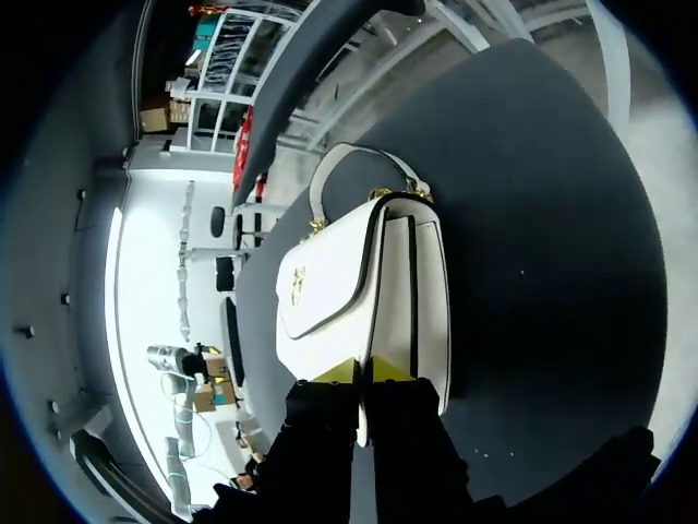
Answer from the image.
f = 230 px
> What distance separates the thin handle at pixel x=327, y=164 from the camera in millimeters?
roughly 272 mm
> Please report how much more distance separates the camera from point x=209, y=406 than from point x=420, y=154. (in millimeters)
roughly 1828 mm
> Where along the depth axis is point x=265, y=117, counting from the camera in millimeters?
roughly 724 mm
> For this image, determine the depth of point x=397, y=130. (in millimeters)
roughly 186 mm
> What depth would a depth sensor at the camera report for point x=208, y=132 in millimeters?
roughly 2693 mm
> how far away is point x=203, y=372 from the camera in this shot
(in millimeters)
roughly 597 mm
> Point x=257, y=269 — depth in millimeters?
roughly 586 mm
